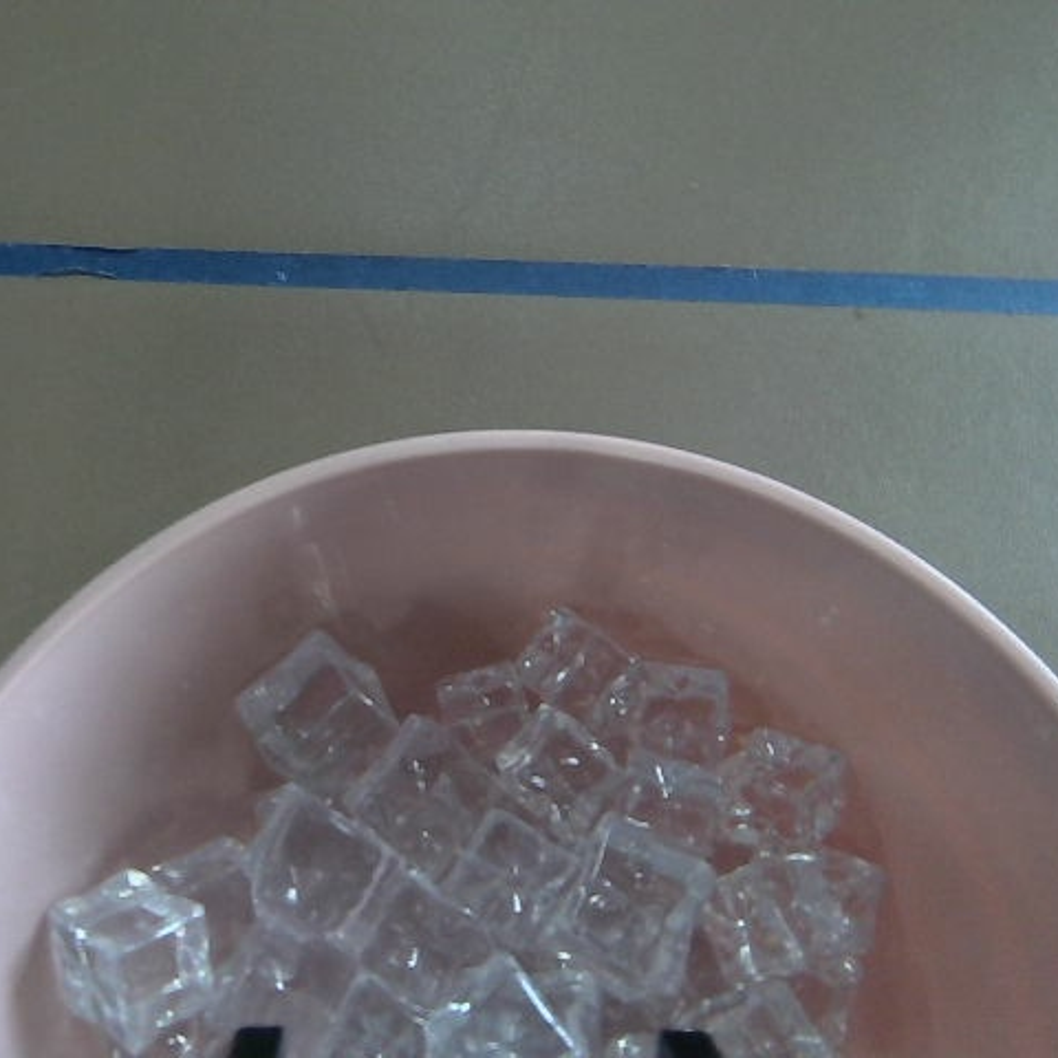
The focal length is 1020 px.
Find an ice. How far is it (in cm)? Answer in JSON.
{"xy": [320, 717], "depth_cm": 21.1}
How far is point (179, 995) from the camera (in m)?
0.194
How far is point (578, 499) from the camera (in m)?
0.174
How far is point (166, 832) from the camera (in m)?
0.210
